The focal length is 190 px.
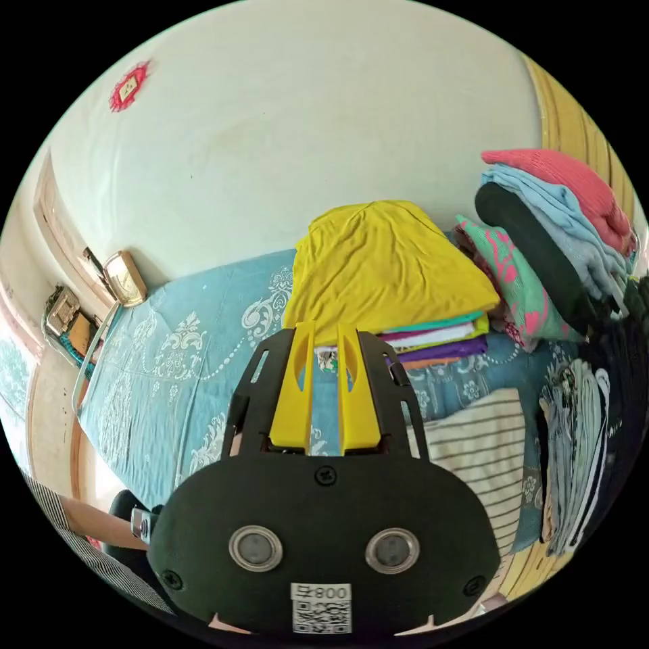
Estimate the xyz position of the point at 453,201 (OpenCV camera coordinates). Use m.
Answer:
(0.530, -0.527, 0.573)

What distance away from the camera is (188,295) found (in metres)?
0.81

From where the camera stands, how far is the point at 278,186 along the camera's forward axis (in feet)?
1.98

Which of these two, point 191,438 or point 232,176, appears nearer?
point 191,438

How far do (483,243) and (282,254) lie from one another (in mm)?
772

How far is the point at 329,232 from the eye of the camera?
0.47 m

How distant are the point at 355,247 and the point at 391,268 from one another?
0.356ft

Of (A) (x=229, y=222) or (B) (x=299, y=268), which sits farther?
(A) (x=229, y=222)

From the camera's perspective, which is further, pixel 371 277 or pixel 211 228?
pixel 211 228

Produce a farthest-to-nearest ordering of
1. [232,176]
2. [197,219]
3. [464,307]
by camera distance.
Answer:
[197,219], [232,176], [464,307]

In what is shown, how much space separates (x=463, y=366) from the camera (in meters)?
0.39

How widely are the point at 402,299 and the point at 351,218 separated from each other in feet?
1.02

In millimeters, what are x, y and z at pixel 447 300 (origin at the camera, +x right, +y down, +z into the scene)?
(219, -52, 300)

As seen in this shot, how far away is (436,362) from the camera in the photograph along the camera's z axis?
373 mm

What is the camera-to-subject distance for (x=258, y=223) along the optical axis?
2.390 ft

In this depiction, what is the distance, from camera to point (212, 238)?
0.78 meters

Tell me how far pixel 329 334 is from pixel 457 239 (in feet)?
2.26

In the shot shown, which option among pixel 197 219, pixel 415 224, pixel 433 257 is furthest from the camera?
pixel 197 219

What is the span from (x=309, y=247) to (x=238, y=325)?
363mm

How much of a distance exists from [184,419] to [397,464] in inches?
25.93

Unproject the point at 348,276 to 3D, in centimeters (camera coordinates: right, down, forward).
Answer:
(4.6, -10.9, 38.1)

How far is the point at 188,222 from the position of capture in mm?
689

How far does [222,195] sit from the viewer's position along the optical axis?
611 millimetres
